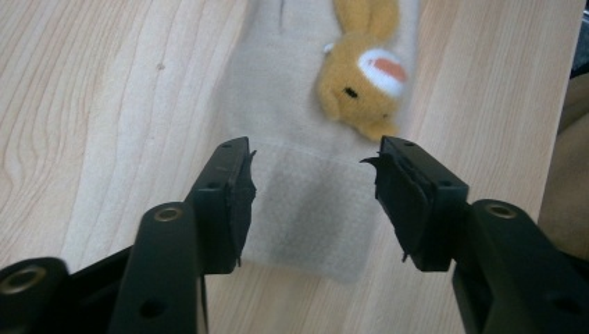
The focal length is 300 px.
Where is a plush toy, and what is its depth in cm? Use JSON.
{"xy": [363, 75], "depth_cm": 12.0}
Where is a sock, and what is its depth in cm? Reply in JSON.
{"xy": [316, 209], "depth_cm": 14.0}
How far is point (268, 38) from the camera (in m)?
0.15
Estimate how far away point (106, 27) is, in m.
0.17
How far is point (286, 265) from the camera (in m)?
0.14
